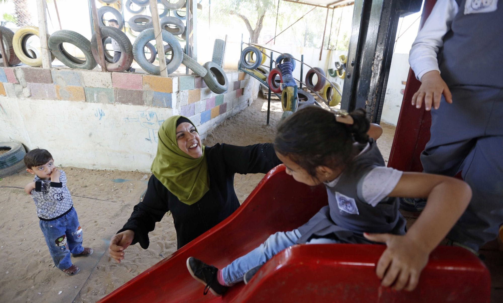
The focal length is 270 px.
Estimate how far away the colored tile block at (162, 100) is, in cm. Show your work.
Edges: (152, 99), (171, 99)
Physical size: about 24.4 cm
Size in pixels = 171 - 152 = 19 px
Distance = focal length * physical size / size in pixels = 270 * 24.4 / 19 = 346.7 cm
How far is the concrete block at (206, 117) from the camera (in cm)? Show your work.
Edges: (210, 109), (200, 123)
Physical size: about 30.4 cm
Size in pixels = sqrt((210 - 200)^2 + (123 - 109)^2) = 17 px
Distance = focal length * physical size / size in pixels = 270 * 30.4 / 17 = 482.8 cm
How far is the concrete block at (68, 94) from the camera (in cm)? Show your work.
Edges: (56, 92), (84, 94)
Physical size: about 37.8 cm
Size in pixels = sqrt((84 - 56)^2 + (94 - 92)^2) = 28 px
Distance = focal length * physical size / size in pixels = 270 * 37.8 / 28 = 364.5 cm
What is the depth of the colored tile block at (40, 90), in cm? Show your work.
Edges: (29, 91), (56, 91)
Physical size: about 35.1 cm
Size in pixels = 56 - 29 = 27 px
Distance = focal length * physical size / size in pixels = 270 * 35.1 / 27 = 351.0 cm
